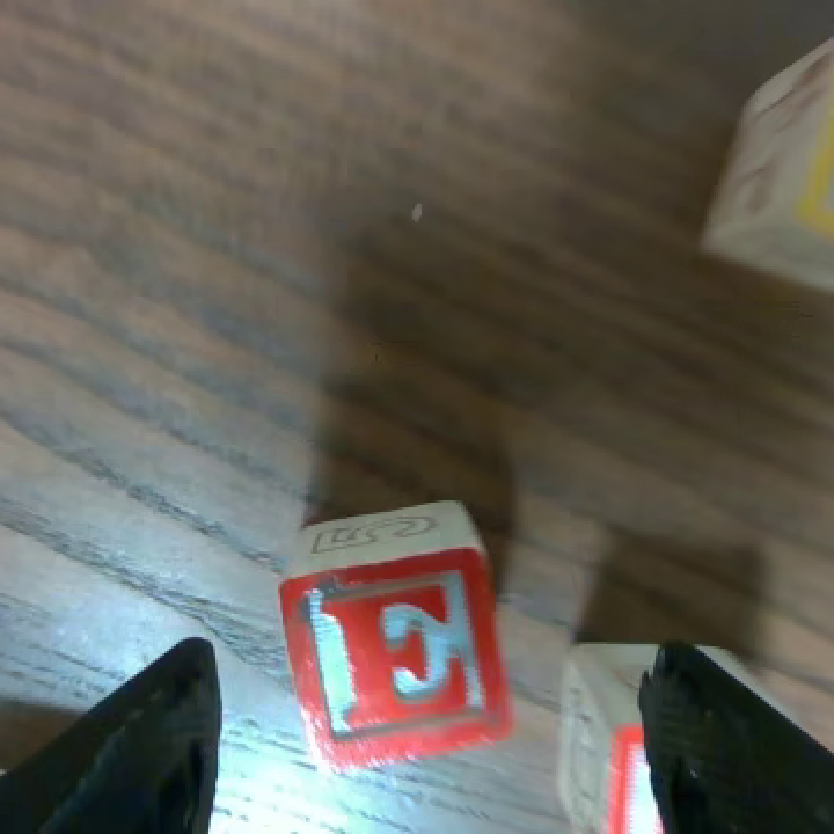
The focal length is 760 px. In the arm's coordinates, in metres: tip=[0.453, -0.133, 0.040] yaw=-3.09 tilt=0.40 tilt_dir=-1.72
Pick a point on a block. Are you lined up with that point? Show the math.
Block: pixel (388, 589)
Where the gripper would land: (414, 649)
Gap right in the picture ≈ -0.004 m
Gap up in the picture ≈ 0.009 m
Picture right, in the arm's axes = (cos(yaw), sin(yaw)) = (cos(-3.09), sin(-3.09)) = (-0.999, -0.052)
Picture up, in the arm's axes = (-sin(yaw), cos(yaw)) = (0.052, -0.999)
Move = gap right * picture right + gap up * picture up = -0.004 * (-0.999, -0.052) + 0.009 * (0.052, -0.999) = (0.004, -0.009) m
New position = tip + move = (0.453, -0.133) + (0.004, -0.009) = (0.457, -0.142) m
Length of the move = sqrt(0.004^2 + (-0.009)^2) = 0.010 m
Lined up (within 0.02 m)? 0.010 < 0.02, so yes
